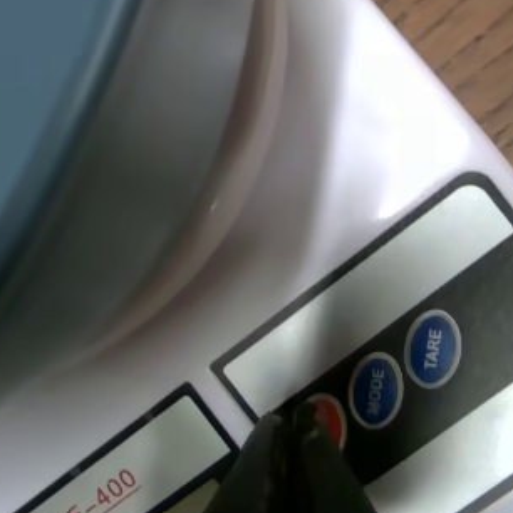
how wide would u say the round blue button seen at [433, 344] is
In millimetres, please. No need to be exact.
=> Close to 11mm.
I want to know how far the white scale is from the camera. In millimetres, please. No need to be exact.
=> 110mm.
